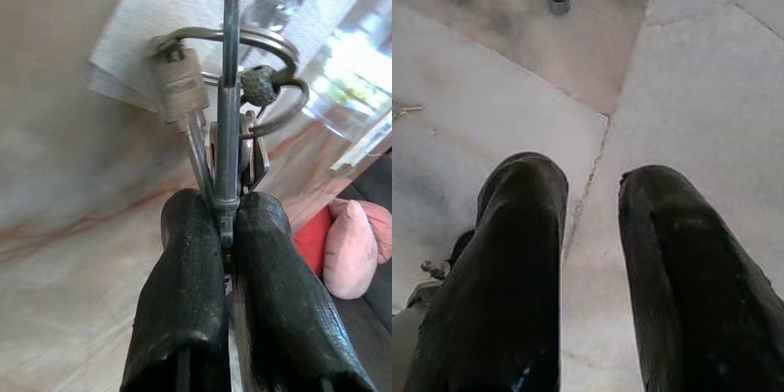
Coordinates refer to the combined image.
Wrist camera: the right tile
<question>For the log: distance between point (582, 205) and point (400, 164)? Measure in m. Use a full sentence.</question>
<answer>The 3D distance between point (582, 205) and point (400, 164) comes to 0.244 metres.</answer>
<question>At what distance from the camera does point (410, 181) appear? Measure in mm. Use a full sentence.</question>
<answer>Point (410, 181) is at a depth of 634 millimetres.</answer>
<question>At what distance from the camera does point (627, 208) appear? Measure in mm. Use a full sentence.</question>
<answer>The estimated depth of point (627, 208) from the camera is 113 millimetres.</answer>
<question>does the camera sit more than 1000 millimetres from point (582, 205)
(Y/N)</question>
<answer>N</answer>
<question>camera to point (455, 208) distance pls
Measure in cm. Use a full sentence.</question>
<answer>Seen from the camera, point (455, 208) lies at a depth of 64.5 centimetres.</answer>
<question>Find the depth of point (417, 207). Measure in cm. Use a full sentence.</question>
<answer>Point (417, 207) lies at roughly 63.8 centimetres from the camera.</answer>
